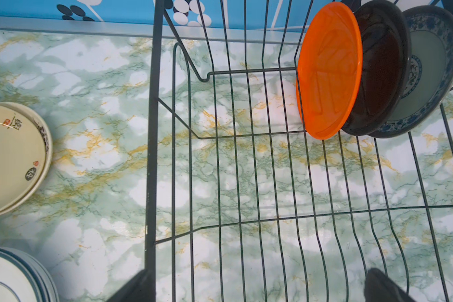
> To center the blue-patterned plate @ (x=433, y=24) on the gripper's axis, what sideways and vertical motion is required? Reply in plain English.
0.198 m right and 0.104 m up to line up with the blue-patterned plate @ (x=433, y=24).
> In the direction the gripper is pointing, how far off is the orange plate @ (x=330, y=55)? Tell me briefly.
0.234 m or so.
> Fingertips: closer than 0.2 m to the cream-rimmed plate @ (x=4, y=148)? True or false?
False.
> Does aligning the hand with the black plate @ (x=385, y=33) involve moving right? True or false?
True.
> Lateral offset, tool tip to the orange plate @ (x=330, y=55)? Tell me briefly.
Best guess: 0.093 m right.
> Relative to the claw's center line in the wrist camera, how far up or down is the orange plate @ (x=330, y=55)? Tell me briefly.
A correction of 0.073 m up.
> How far away along the pointing direction is the black plate @ (x=385, y=33) from the gripper fingertips? Answer in a sentence.
The black plate @ (x=385, y=33) is 0.216 m ahead.
